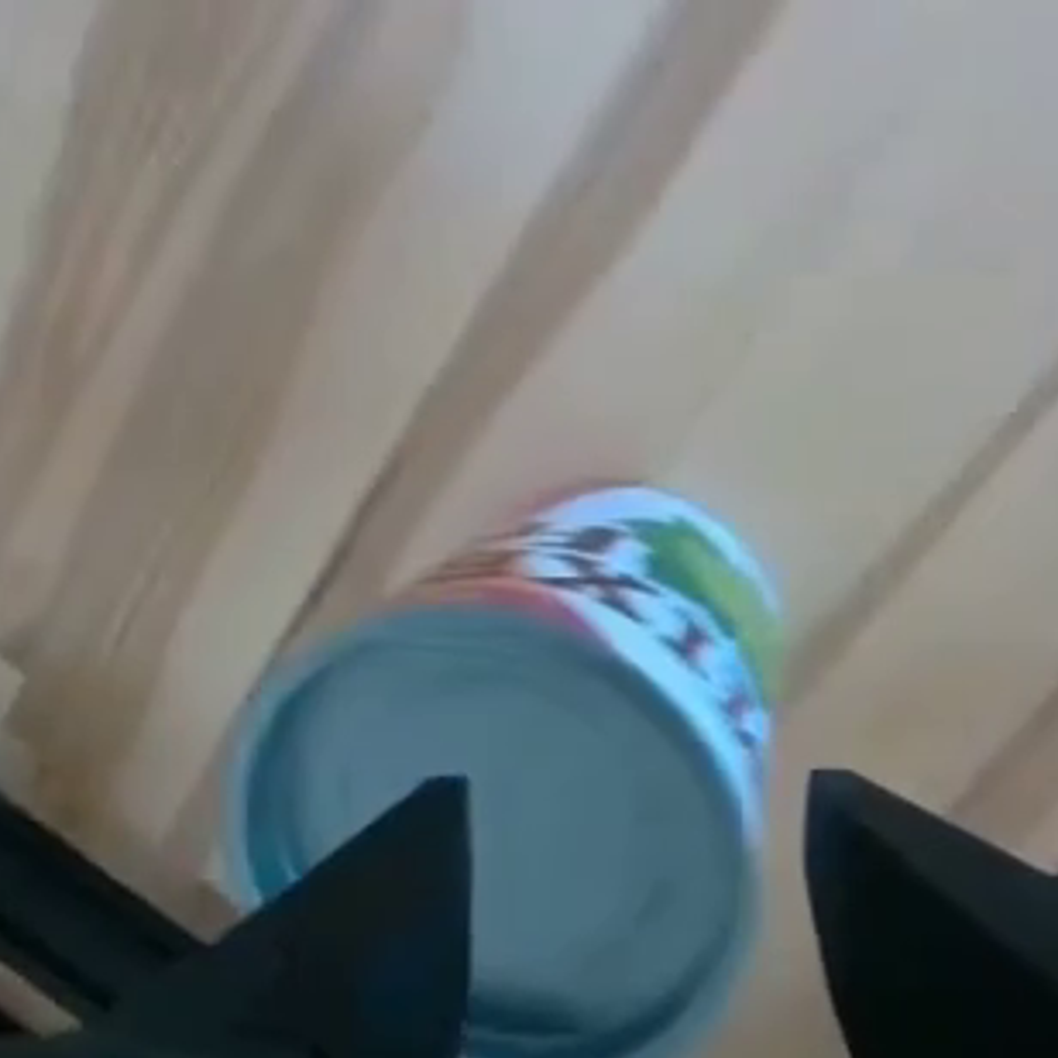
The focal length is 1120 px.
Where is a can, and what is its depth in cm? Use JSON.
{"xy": [503, 808], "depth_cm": 12.8}
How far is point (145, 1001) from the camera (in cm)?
6.4
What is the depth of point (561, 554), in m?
0.14
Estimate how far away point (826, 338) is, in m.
0.18
